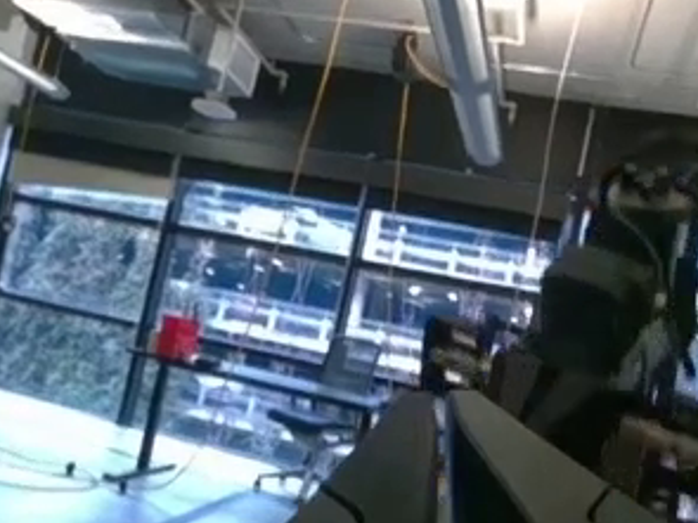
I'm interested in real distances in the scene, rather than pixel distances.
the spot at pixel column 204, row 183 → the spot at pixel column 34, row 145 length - 136 centimetres
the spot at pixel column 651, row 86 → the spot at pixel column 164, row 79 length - 317 centimetres
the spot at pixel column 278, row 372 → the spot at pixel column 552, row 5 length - 279 centimetres
